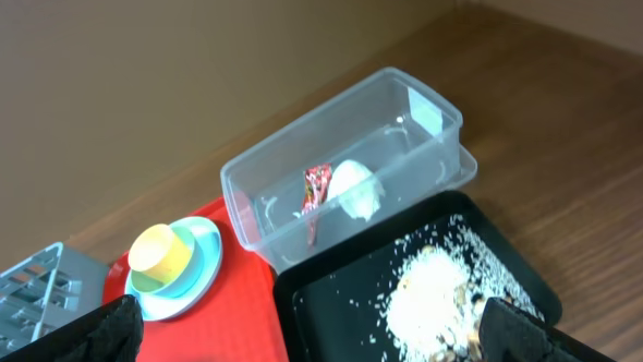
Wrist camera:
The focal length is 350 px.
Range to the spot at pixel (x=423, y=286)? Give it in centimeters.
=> about 41.7 centimeters
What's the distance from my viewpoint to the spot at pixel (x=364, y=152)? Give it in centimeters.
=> about 59.2 centimeters
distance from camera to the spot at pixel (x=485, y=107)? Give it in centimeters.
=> about 56.6 centimeters
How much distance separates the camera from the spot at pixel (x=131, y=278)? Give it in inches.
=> about 20.2 inches
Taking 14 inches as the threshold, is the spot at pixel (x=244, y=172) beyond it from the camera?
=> yes
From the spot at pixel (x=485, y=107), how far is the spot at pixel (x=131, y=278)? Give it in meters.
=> about 0.604 meters
